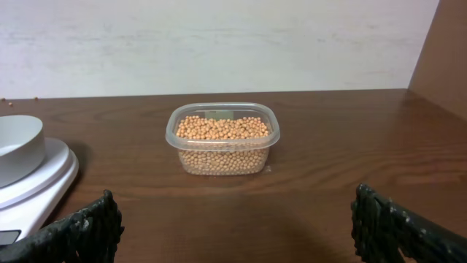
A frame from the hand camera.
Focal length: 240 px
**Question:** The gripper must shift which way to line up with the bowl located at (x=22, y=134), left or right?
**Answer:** Left.

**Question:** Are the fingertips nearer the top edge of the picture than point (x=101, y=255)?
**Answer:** Yes.

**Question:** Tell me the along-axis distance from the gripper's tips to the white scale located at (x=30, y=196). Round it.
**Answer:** ~0.15 metres.

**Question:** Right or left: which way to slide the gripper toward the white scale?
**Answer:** Left.

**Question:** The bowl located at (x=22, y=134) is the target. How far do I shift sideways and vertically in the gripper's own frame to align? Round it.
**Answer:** Left: 0.30 metres, down: 0.07 metres.

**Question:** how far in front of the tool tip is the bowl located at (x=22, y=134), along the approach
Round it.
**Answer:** ~0.22 metres.

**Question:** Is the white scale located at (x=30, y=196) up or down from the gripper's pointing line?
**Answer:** Down.

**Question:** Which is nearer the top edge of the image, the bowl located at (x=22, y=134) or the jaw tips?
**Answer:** The bowl located at (x=22, y=134).

